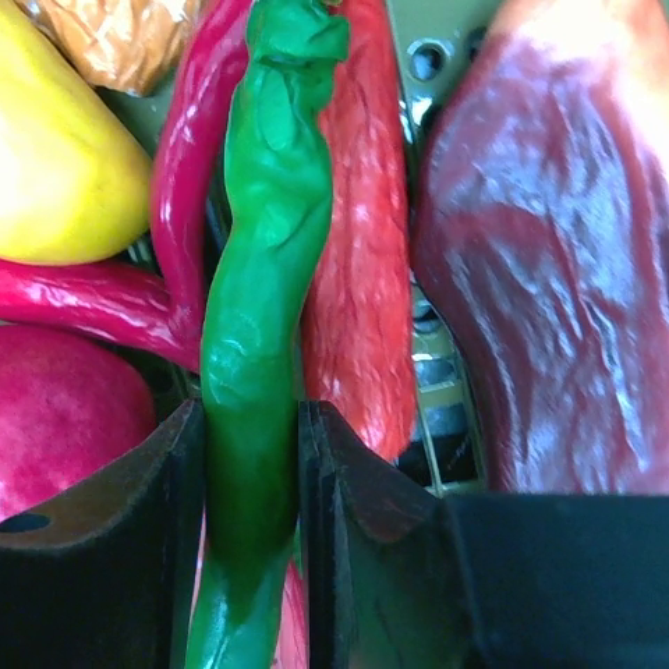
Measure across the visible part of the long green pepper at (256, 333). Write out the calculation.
Physical size: about 1.9 cm
Endpoints: (204, 328), (294, 338)
Apparent size = sqrt((294 - 204)^2 + (338 - 328)^2) = 91 px
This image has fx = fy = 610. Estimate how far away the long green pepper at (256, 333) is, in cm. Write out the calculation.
Depth = focal length * physical size / apparent size = 610 * 1.9 / 91 = 12.7 cm
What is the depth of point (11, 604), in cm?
4.6
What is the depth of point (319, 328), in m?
0.168
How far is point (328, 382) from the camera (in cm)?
16.8
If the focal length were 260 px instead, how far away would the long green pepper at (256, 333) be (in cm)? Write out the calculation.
Depth = focal length * physical size / apparent size = 260 * 1.9 / 91 = 5.4 cm
